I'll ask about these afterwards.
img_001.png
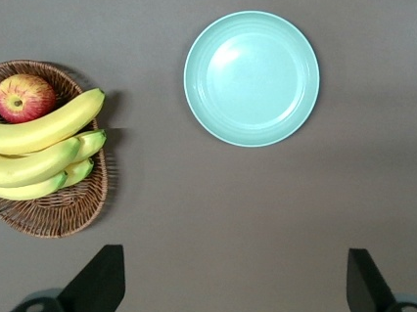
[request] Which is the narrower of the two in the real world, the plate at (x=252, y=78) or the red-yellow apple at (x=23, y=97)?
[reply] red-yellow apple
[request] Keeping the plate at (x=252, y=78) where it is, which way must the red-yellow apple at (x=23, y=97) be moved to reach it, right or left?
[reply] right
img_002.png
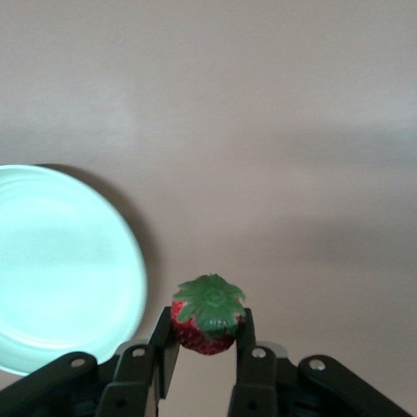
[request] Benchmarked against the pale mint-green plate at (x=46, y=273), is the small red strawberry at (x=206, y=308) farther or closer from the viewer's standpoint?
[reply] closer
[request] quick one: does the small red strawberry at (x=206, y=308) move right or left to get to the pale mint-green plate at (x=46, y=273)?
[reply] left
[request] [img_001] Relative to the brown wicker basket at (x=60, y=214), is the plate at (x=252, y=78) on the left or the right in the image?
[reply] right
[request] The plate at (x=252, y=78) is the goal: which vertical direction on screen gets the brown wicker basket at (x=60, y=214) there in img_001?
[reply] up
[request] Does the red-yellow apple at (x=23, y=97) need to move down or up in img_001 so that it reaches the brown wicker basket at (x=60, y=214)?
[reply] down
